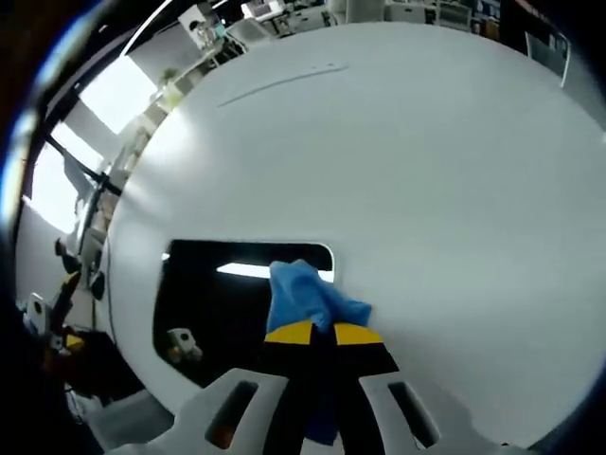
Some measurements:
1. which one closer to camera, the blue cloth at (308, 295) or pixel (254, 137)?
Looks like the blue cloth at (308, 295).
2. how far apart the blue cloth at (308, 295) and pixel (254, 137)
Roughly 231 millimeters in a straight line.
3. Identify whichever of pixel (309, 200) and pixel (197, 176) lies farther from the camera.
Pixel (197, 176).
